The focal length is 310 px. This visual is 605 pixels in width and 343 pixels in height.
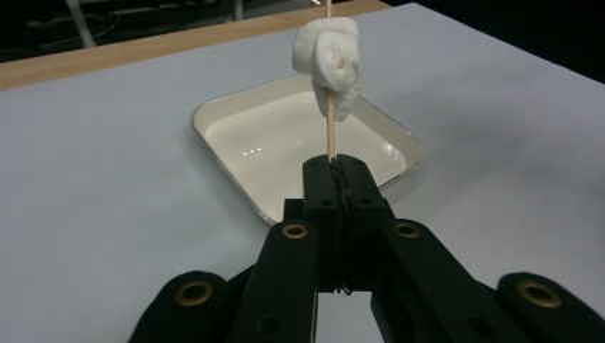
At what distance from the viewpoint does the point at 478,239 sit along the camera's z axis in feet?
0.712

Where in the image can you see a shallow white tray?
[229,167]

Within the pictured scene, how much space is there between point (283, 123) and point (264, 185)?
7.5 cm

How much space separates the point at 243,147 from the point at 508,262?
0.689ft

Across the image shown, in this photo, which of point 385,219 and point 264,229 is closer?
point 385,219

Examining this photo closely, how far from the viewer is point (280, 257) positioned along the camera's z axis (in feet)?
0.208

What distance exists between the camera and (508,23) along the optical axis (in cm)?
68.9

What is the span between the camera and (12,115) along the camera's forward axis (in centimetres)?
25.8

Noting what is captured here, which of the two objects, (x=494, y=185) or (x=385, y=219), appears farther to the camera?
(x=494, y=185)

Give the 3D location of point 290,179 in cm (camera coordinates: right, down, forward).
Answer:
(-0.9, 0.6, 23.7)

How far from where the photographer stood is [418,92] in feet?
1.132

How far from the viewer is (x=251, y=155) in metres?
0.251

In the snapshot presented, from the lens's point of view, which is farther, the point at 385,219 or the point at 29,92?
the point at 29,92

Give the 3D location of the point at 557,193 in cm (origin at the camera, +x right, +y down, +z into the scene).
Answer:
(21.2, 1.8, 25.6)

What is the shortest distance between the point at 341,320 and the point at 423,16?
512 millimetres

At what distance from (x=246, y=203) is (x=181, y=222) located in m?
0.044

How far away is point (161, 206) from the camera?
0.693ft

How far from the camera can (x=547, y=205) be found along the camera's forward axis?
247 mm

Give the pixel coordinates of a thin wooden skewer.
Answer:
[330, 132]
